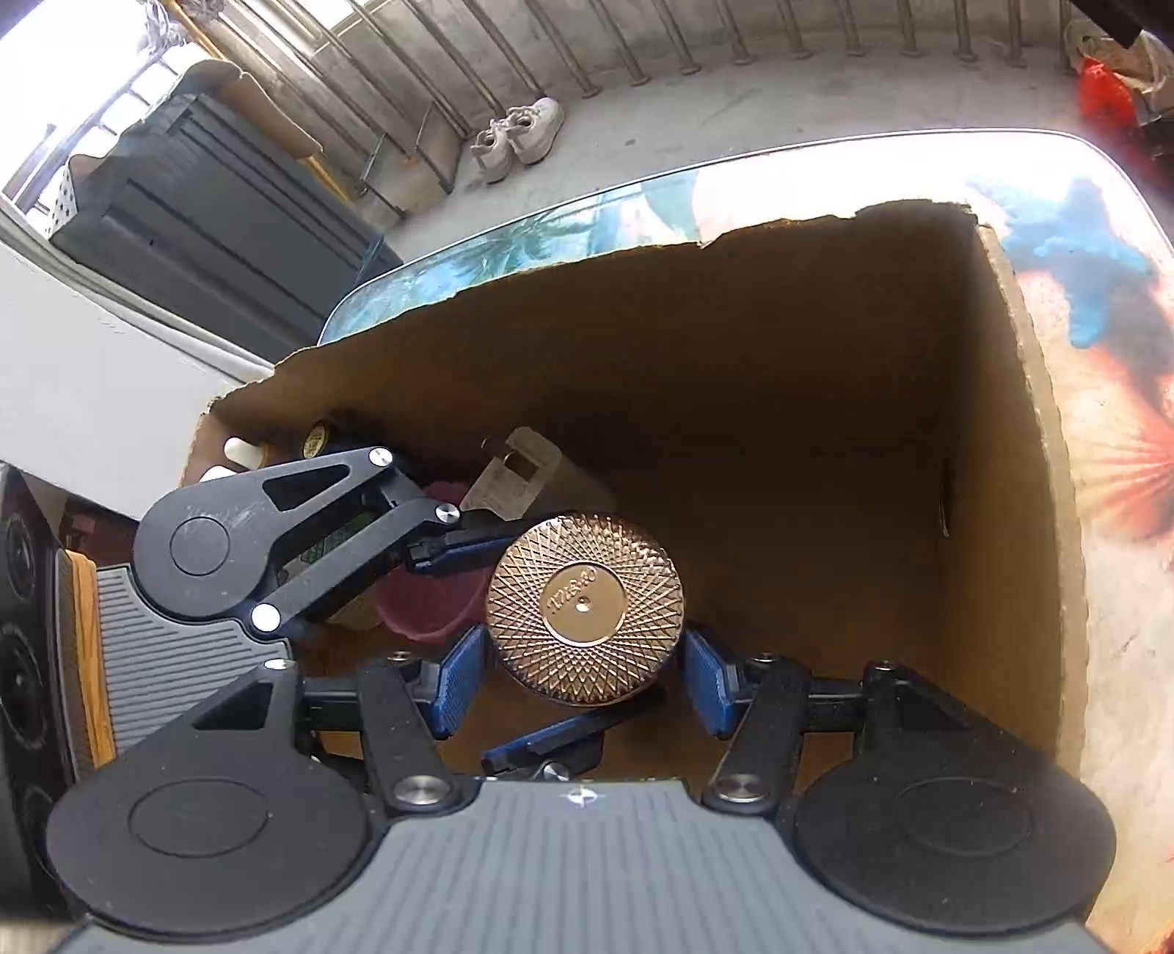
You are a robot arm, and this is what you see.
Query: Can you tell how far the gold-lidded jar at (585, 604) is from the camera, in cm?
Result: 13.5 cm
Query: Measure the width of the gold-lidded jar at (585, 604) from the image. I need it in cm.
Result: 5.0 cm
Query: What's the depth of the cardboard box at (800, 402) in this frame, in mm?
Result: 159 mm
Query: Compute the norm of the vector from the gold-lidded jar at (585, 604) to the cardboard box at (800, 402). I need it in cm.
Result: 9.1 cm
